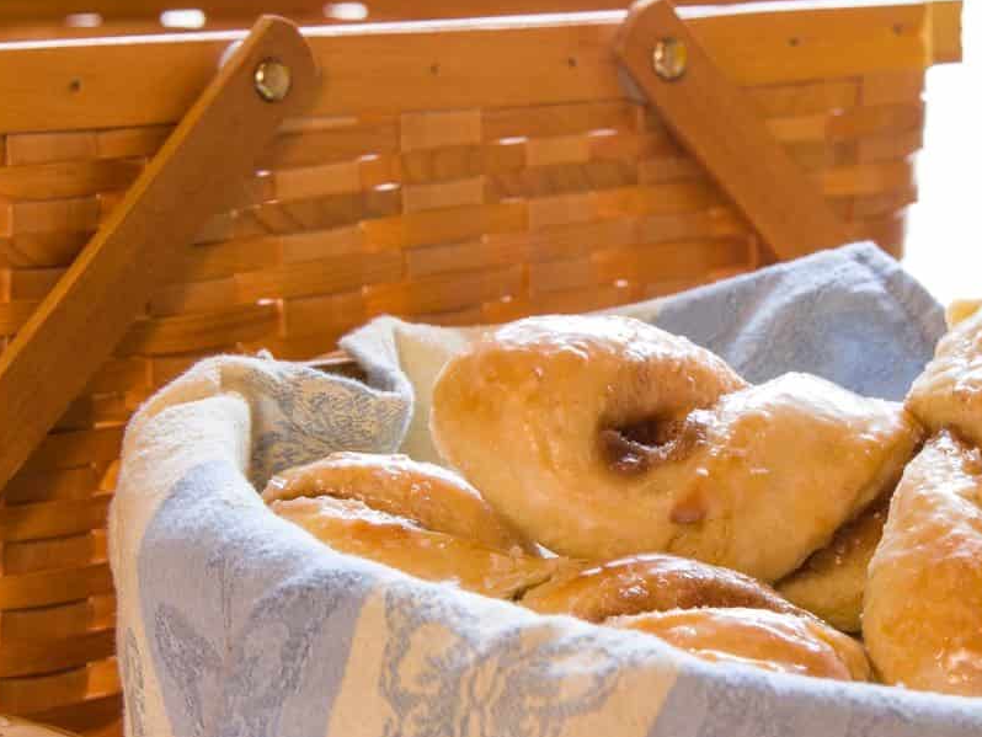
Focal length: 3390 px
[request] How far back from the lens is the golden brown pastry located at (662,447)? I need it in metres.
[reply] 0.821m.
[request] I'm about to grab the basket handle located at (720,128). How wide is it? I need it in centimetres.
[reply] 2.3cm.
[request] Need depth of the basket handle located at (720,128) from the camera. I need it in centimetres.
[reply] 104.8cm.
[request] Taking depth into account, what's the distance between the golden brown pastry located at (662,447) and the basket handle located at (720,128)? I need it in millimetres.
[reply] 243mm.
